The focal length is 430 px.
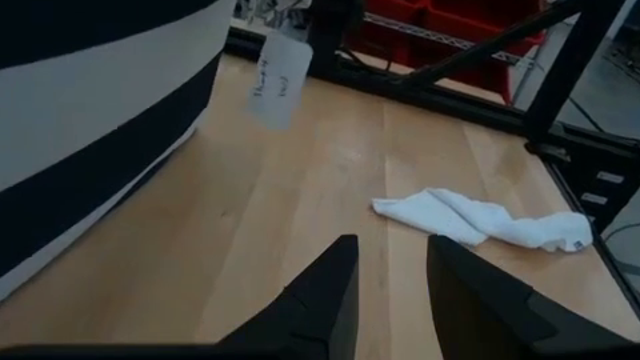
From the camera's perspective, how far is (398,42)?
1.998 metres

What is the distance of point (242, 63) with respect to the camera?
655 millimetres

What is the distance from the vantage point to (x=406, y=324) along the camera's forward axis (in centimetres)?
32.1

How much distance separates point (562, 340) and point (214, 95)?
0.534 m

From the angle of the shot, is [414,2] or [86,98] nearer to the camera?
[86,98]

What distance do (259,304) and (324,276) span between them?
0.243 m

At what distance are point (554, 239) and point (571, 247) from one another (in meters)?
0.027

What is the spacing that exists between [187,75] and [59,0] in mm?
157

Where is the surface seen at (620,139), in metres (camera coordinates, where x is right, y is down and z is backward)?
(0.534, -0.072, -0.720)

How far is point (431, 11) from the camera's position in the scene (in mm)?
1893

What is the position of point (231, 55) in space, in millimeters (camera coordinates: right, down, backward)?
(-133, -190, -669)

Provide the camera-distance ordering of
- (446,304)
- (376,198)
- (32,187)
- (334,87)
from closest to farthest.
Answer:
(446,304) < (32,187) < (376,198) < (334,87)

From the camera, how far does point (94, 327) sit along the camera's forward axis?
10.63 inches

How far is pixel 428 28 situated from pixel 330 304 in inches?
81.32

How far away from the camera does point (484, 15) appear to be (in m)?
1.964

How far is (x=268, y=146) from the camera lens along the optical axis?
48.5 cm

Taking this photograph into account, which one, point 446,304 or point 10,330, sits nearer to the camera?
point 446,304

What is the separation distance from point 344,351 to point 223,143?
1.339 feet

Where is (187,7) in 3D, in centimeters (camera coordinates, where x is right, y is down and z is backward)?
(-8.6, -11.4, -29.1)

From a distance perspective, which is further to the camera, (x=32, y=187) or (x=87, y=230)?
(x=87, y=230)

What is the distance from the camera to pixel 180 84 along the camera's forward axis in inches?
13.44

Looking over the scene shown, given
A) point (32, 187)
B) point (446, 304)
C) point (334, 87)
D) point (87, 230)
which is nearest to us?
point (446, 304)

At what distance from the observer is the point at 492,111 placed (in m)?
0.697
